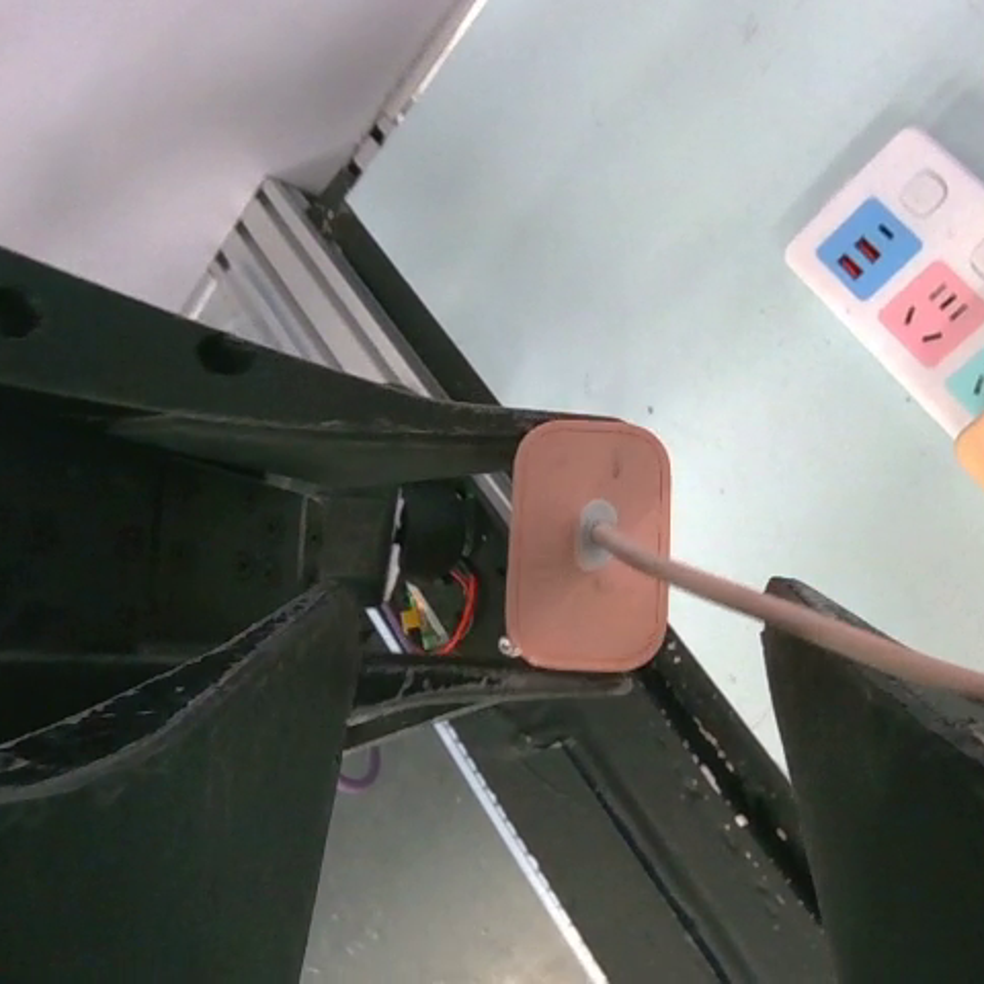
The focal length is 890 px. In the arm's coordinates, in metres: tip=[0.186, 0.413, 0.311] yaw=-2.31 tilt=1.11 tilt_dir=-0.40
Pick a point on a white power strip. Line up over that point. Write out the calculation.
White power strip: pixel (944, 281)
Spot straight below the gripper: (562, 597)
Error right in the image ≈ 0.021 m
Error up in the image ≈ 0.133 m
Image right, in the arm's axes = (cos(yaw), sin(yaw)) = (cos(-2.31), sin(-2.31)) = (-0.674, -0.739)
Image up, in the arm's axes = (-sin(yaw), cos(yaw)) = (0.739, -0.674)
Move = error right * image right + error up * image up = 0.021 * (-0.674, -0.739) + 0.133 * (0.739, -0.674) = (0.084, -0.105) m
Target = tip + move = (0.186, 0.413) + (0.084, -0.105) = (0.270, 0.308) m
Distance to move = sqrt(0.084^2 + (-0.105)^2) = 0.134 m
Lined up before moving (within 0.02 m)? 0.134 >= 0.02, so no
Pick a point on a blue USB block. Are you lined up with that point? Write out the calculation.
Blue USB block: pixel (872, 244)
Spot straight below the gripper: (562, 597)
Error right in the image ≈ -0.008 m, ignoring height (the point only appears right of the landing spot because of the viewpoint)
Error up in the image ≈ 0.155 m
Image right, in the arm's axes = (cos(yaw), sin(yaw)) = (cos(-2.31), sin(-2.31)) = (-0.674, -0.739)
Image up, in the arm's axes = (-sin(yaw), cos(yaw)) = (0.739, -0.674)
Move = error right * image right + error up * image up = -0.008 * (-0.674, -0.739) + 0.155 * (0.739, -0.674) = (0.120, -0.099) m
Target = tip + move = (0.186, 0.413) + (0.120, -0.099) = (0.306, 0.314) m
Distance to move = sqrt(0.120^2 + (-0.099)^2) = 0.156 m
Lined up (within 0.02 m)? 0.156 >= 0.02, so no
